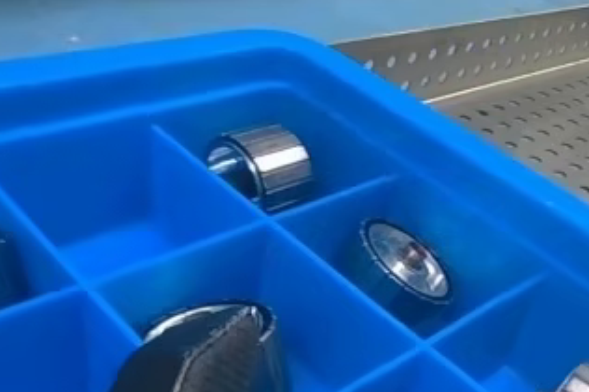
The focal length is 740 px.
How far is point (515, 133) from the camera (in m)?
0.36
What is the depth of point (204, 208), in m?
0.21
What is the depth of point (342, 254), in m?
0.21
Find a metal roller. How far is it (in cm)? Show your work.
Position in the image: (263, 163)
Edges: (226, 134), (308, 193)
Apparent span = sqrt((308 - 226)^2 + (193 - 134)^2) = 101 px
Real span ≈ 3.1 cm
Distance = focal length * real span / apparent span = 740 * 3.1 / 101 = 22.7 cm
